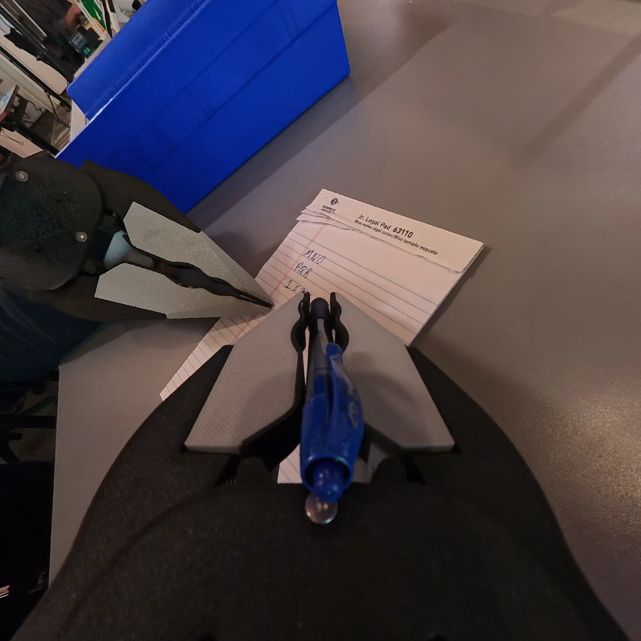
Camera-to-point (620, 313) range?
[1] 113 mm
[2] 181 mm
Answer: 1
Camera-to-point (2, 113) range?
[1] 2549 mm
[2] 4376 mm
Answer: 1
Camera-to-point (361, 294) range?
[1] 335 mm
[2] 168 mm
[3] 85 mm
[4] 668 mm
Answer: 2
